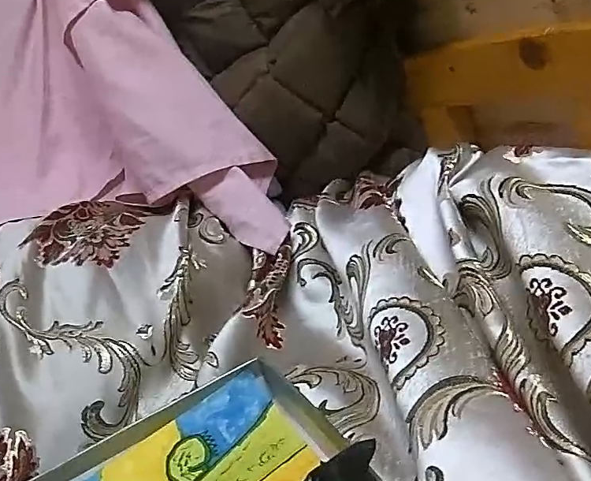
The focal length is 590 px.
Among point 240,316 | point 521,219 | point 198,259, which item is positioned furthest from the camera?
point 198,259

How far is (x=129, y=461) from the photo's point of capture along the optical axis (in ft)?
1.202

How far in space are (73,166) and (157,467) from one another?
1.768 feet

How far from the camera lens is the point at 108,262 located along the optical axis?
474mm

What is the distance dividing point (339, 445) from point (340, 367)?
0.115 metres

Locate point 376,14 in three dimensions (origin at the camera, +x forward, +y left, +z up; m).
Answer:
(0.520, -0.079, 0.214)

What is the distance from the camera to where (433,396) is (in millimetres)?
266

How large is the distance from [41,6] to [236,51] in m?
0.379

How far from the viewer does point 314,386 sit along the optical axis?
387mm

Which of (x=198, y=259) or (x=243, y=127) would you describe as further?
(x=243, y=127)

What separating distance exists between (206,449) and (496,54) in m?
0.360

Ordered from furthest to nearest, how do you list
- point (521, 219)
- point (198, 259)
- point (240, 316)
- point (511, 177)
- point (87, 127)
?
point (87, 127) → point (198, 259) → point (240, 316) → point (511, 177) → point (521, 219)

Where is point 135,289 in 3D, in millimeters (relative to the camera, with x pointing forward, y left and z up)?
(458, 128, -38)

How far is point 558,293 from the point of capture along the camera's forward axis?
0.846ft

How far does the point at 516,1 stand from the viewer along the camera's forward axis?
1.357 ft

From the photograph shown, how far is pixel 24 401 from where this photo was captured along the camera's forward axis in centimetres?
39.1

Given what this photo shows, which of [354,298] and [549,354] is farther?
[354,298]

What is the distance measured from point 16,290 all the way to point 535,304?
14.98 inches

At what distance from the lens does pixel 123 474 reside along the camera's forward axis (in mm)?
360

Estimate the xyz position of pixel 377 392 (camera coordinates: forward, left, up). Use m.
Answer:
(0.358, -0.052, -0.094)

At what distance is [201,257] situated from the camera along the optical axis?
0.503 m

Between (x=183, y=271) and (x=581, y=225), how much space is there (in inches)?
12.10
